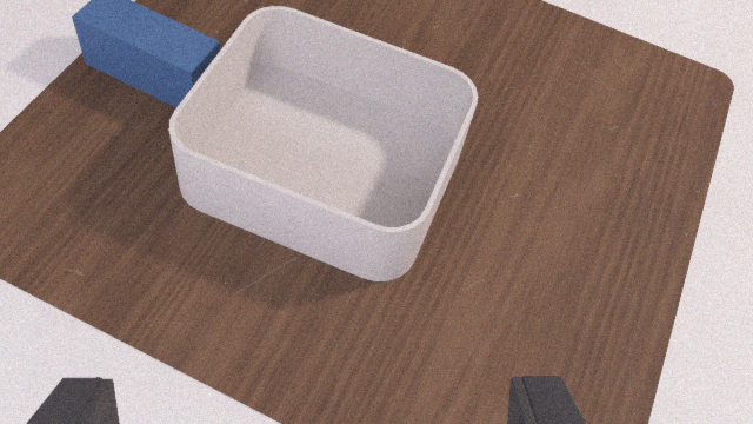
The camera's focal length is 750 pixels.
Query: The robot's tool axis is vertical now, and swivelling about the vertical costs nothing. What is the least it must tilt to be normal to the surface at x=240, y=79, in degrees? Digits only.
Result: 90
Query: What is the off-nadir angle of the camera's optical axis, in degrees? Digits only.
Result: 34
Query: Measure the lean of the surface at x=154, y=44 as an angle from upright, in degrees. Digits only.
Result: 90
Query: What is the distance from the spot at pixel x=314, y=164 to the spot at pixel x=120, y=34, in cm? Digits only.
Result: 9.9
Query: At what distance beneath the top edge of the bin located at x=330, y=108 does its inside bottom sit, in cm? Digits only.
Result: 3.6
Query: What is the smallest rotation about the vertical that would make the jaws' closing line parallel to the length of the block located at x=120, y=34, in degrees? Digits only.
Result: 27
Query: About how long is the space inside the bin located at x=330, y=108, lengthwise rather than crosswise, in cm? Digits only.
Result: 10.2
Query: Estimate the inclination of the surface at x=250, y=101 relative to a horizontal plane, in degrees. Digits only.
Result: 0
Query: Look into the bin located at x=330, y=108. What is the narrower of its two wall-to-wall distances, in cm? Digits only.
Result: 8.6
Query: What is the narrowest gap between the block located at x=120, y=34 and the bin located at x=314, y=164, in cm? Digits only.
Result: 0.8
